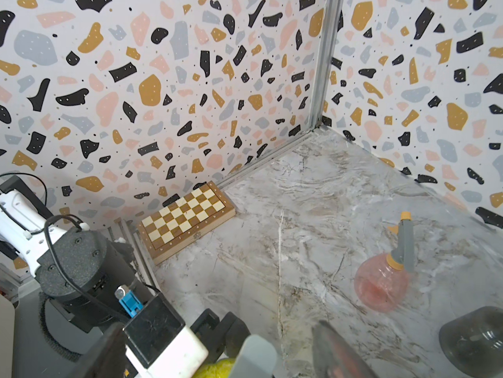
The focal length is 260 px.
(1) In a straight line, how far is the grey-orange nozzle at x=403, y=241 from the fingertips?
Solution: 44.5 centimetres.
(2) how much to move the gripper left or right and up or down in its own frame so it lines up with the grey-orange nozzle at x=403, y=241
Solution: 29.5 centimetres right / 17.7 centimetres down.
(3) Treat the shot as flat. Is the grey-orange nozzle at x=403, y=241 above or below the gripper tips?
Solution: Above.
